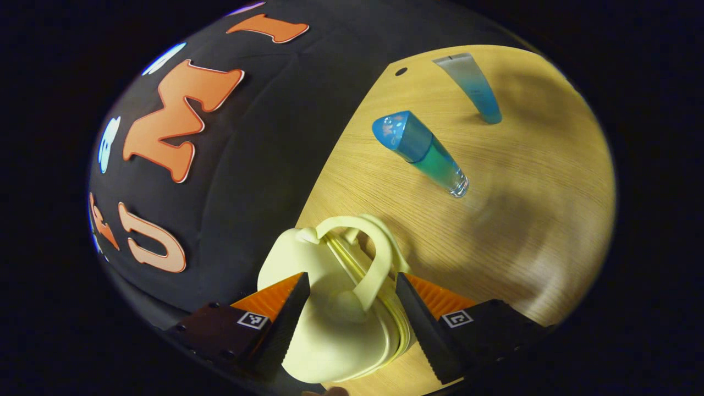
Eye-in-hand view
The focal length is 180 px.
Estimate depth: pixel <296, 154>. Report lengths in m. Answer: 0.475 m.
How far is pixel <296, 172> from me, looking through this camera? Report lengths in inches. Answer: 19.2 in.
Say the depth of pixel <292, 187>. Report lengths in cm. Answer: 49.6 cm.
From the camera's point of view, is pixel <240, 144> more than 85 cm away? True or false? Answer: False.
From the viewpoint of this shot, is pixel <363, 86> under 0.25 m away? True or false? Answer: False.
